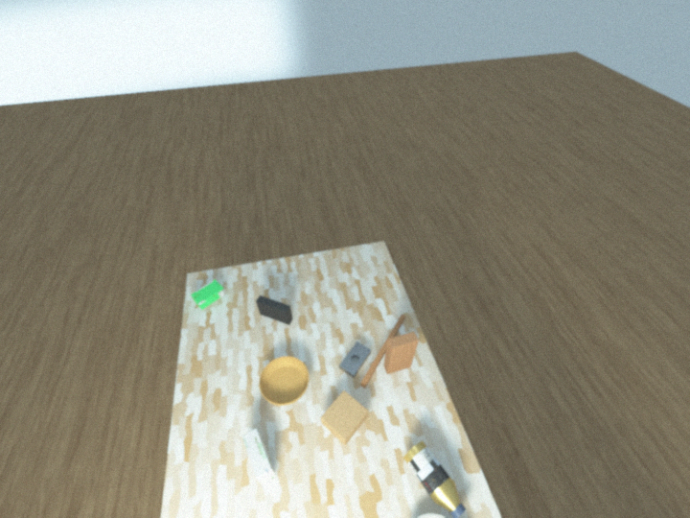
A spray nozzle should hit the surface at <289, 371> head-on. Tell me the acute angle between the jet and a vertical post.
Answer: 1 deg.
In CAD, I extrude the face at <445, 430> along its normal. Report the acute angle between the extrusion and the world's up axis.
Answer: 0 deg.
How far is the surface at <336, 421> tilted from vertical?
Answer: 90 deg.
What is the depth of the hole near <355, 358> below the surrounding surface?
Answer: 1.7 centimetres.
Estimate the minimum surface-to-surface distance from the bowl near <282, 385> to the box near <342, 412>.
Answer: 7.1 centimetres.
